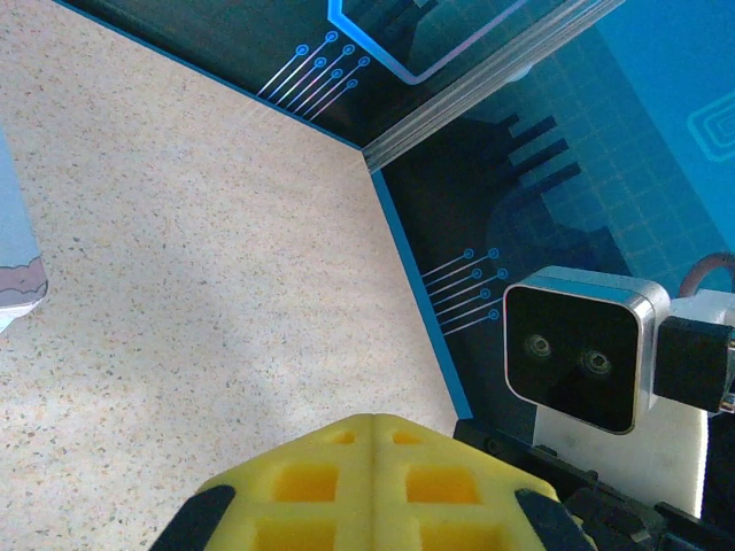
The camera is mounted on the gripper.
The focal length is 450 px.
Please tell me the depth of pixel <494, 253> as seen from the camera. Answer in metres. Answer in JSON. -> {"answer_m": 0.733}
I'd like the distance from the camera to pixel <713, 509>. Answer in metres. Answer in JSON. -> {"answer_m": 0.170}
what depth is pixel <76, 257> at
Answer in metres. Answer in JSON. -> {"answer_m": 0.331}
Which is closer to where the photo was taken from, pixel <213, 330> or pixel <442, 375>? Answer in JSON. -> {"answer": "pixel <213, 330>"}
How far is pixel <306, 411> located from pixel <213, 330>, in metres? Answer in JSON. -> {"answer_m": 0.124}
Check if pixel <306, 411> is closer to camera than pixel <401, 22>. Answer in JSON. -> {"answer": true}
